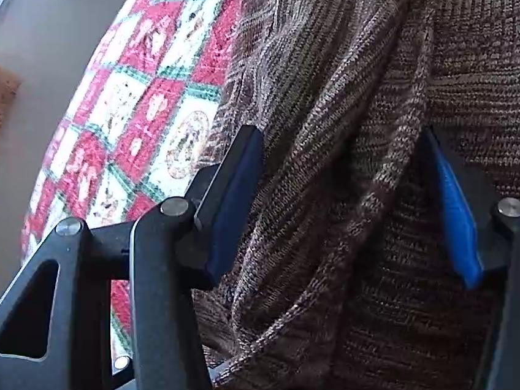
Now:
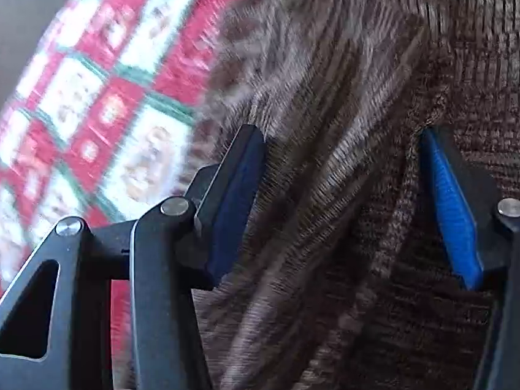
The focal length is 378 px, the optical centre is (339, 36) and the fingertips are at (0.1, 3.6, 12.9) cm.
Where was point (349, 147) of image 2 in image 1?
[343, 70]
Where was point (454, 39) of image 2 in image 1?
out of view
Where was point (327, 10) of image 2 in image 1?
out of view
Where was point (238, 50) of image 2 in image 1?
[255, 18]
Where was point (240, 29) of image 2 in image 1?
[257, 1]
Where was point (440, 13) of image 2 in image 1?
out of view
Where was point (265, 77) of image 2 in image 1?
[276, 31]
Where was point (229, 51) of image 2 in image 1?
[248, 21]
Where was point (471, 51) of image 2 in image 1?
out of view
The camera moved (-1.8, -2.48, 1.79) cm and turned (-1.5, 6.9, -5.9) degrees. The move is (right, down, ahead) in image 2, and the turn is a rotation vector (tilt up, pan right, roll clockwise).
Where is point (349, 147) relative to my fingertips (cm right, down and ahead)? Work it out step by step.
Same point in image 1: (343, 70)
Lens distortion: small
Corrected for the turn = (343, 70) rotated by (1.5, -6.9, 5.9) degrees = (294, 58)
Parallax in y = 58 - 147 = -89 px
Pixels from centre = 58 - 36 = 22 px
Depth = (focal length × move down - pixels from centre × move ahead) / parallax = (378 × (-2.48) - 22 × 1.79) / (-89) = (-937.44 - 39.38) / (-89) = -976.82 / (-89) = 11.0 cm
Right of the camera = (x - centre x) × depth / focal length = (349 - 339) × 11.0 / 378 = 0.3 cm
Down from the camera = (y - centre y) × depth / focal length = (147 - 36) × 11.0 / 378 = 3.2 cm
From the fingertips = (right, down, depth) - fingertips = (0.3, 3.2, 11.0) - (0.1, 3.6, 12.9) = (0.2, -0.4, -1.9) cm
Is that point where the fingertips would close? yes
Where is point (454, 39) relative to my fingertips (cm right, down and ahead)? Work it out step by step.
Same point in image 1: out of view, so can't triangulate
Depth ≈ 14.3 cm
Right of the camera ≈ 4.5 cm
Down from the camera ≈ 0.1 cm
From the fingertips = (right, down, depth) - fingertips = (4.5, 0.1, 14.3) - (0.1, 3.6, 12.9) = (4.4, -3.5, 1.4) cm
Is that point where the fingertips would close? no
